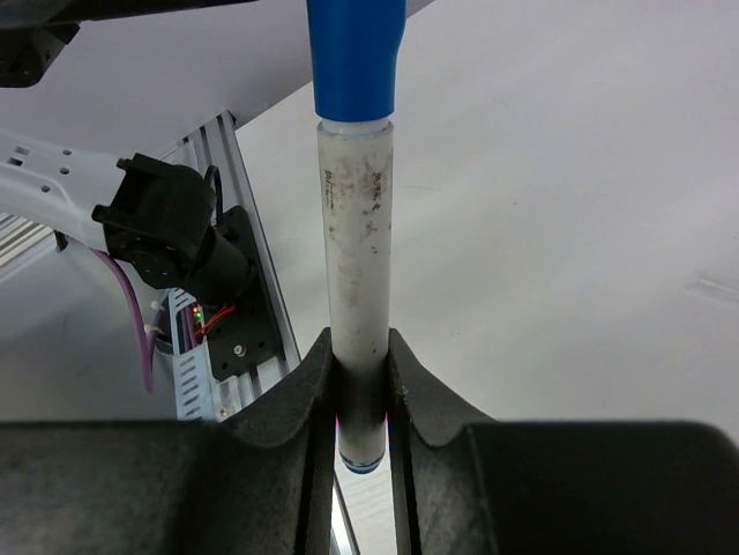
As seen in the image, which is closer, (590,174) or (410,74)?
(590,174)

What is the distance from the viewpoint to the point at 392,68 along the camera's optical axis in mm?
79

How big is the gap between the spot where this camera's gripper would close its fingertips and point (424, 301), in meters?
0.225

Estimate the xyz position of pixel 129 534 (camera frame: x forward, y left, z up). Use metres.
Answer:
(0.030, 0.016, -0.017)

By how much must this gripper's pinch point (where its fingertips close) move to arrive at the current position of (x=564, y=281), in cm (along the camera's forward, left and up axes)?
(18.0, -14.6, 1.9)

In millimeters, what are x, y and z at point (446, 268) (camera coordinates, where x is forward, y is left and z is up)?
(375, -65, 8)

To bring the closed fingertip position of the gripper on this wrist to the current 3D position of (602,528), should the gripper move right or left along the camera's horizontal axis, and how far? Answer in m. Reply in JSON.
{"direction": "right", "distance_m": 0.018}

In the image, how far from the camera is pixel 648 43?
1.328 ft

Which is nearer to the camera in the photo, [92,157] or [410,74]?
[92,157]

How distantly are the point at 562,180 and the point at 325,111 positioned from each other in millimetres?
339

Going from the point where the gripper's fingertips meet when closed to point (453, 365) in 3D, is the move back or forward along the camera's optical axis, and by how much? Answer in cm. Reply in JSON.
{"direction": "forward", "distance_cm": 18.3}

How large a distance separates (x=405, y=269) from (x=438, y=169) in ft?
0.365

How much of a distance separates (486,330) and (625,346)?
91 millimetres

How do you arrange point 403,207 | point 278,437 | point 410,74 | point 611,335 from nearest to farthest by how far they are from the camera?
point 278,437 < point 611,335 < point 403,207 < point 410,74

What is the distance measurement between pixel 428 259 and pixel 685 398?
7.97 inches

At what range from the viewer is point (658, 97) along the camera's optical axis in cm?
37.3

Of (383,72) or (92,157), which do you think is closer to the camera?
(383,72)

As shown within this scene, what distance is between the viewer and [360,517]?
12.07 inches

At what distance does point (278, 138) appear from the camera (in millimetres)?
563

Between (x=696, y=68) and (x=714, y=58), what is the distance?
0.015 m

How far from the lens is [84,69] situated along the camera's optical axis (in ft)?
1.818

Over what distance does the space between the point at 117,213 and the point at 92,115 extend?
0.366 metres

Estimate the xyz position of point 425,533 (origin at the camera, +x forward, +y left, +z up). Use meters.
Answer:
(0.061, -0.008, -0.034)

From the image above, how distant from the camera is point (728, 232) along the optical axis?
0.300m

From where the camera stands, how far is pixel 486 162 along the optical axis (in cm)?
41.2

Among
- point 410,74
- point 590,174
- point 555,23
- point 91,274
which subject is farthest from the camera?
point 91,274

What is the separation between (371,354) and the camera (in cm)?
11.5
